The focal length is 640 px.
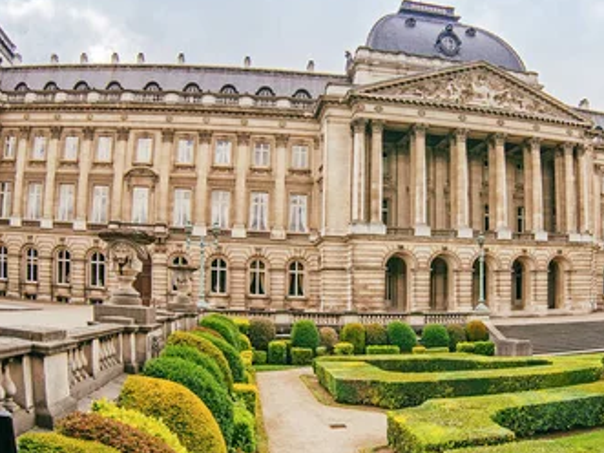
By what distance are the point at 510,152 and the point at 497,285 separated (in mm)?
11256

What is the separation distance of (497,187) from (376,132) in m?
9.69

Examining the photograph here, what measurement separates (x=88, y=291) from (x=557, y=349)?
101 ft

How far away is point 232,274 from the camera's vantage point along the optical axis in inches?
1789

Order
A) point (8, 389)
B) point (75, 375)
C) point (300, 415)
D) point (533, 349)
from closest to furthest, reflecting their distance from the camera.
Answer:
1. point (8, 389)
2. point (75, 375)
3. point (300, 415)
4. point (533, 349)

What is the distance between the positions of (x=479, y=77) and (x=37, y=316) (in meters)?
31.2

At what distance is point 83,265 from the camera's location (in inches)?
1804

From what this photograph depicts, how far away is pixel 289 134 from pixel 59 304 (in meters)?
19.2

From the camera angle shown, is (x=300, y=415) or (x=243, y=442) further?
(x=300, y=415)

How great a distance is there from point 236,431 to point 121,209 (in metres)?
36.6

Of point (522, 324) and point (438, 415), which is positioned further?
point (522, 324)

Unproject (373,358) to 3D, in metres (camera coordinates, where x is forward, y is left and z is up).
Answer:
(23.60, -2.66, -4.86)

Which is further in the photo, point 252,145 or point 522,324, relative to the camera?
point 252,145

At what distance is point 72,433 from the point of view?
5.68 metres

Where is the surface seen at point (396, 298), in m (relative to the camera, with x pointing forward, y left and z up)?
(45.16, -6.80, -5.10)

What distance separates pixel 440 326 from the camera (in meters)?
31.3

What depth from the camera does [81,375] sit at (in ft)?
32.9

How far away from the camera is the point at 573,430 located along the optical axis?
14.7 meters

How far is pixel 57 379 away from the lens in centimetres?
809

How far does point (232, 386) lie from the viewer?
14808 millimetres

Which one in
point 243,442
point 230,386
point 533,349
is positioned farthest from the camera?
point 533,349

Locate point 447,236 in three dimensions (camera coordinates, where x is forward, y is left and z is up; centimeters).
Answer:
(4216, -983, -67)

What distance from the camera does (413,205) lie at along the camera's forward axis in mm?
43545
